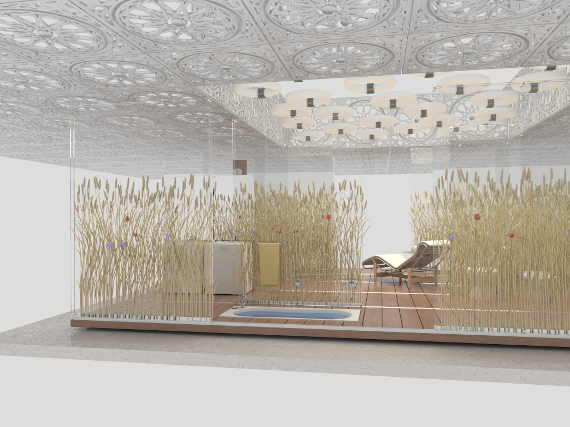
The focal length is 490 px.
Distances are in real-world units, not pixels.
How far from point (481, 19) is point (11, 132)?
27.3 feet

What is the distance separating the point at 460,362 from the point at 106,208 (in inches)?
169

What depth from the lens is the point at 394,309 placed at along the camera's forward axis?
21.2 ft

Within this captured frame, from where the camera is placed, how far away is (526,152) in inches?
200

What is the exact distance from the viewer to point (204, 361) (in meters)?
5.03

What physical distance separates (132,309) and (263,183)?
7.88 ft

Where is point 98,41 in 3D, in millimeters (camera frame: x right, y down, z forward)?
(-1651, -1528, 4378)

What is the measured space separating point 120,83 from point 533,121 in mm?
4567

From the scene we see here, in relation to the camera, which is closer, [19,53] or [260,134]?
[19,53]

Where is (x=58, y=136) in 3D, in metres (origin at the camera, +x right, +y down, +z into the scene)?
(-4.37, -1.49, 9.52)

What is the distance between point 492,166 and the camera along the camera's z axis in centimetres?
515

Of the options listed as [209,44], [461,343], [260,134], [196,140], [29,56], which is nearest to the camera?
[209,44]

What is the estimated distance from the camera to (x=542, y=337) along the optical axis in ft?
16.6

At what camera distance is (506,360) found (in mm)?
4726

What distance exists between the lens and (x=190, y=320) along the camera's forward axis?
577 centimetres

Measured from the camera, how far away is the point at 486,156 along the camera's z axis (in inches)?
203

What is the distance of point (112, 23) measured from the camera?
396 centimetres

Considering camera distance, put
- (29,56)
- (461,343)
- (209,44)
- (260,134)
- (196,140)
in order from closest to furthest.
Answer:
(209,44) < (29,56) < (461,343) < (196,140) < (260,134)

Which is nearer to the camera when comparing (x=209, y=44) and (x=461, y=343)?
(x=209, y=44)

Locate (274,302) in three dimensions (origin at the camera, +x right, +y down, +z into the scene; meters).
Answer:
(-0.15, 1.24, 6.86)

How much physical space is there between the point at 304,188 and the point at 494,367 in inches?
130

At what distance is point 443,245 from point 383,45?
2.15 meters

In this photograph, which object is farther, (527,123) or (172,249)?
(172,249)
